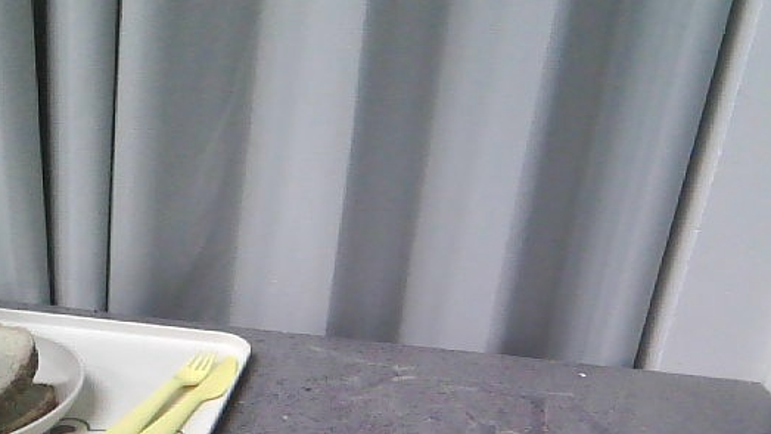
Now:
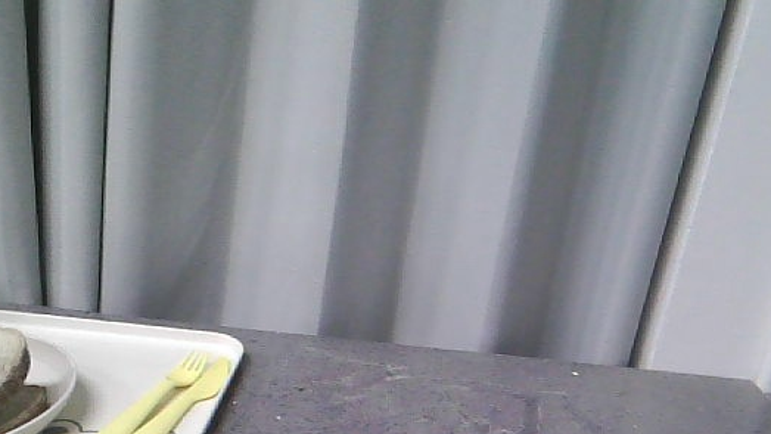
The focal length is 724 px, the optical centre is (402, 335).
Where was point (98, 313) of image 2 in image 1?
[105, 312]
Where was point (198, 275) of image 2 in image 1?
[205, 275]
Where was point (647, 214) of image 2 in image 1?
[655, 216]
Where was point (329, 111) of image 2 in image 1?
[337, 112]
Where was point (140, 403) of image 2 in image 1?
[147, 403]
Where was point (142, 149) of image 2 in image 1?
[150, 150]
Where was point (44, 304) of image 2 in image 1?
[53, 304]
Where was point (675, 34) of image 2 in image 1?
[684, 35]
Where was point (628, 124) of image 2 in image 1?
[636, 125]
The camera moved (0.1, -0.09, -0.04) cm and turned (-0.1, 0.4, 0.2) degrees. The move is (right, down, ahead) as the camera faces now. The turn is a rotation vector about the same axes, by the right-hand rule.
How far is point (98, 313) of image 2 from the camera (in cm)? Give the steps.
Match in image 1: (105, 312)
Lens distortion: small
Corrected for the turn = (105, 312) rotated by (0.1, -0.4, -0.2) degrees = (99, 312)
Parallax in x = 99 - 98 = 1 px, too small to triangulate
Depth: about 74.3 cm
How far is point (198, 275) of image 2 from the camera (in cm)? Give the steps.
Match in image 1: (205, 275)
Lens distortion: small
Corrected for the turn = (205, 275) rotated by (0.1, -0.4, -0.2) degrees = (199, 274)
Parallax in x = 199 - 198 = 1 px, too small to triangulate
Depth: about 77.4 cm
